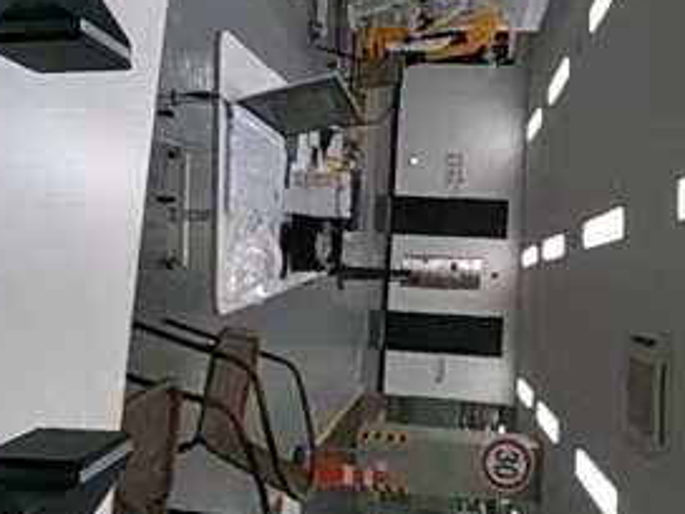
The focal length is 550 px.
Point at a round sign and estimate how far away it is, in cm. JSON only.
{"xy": [504, 457], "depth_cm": 460.7}
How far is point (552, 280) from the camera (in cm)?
754.8
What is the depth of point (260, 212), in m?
1.332
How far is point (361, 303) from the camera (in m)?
8.704
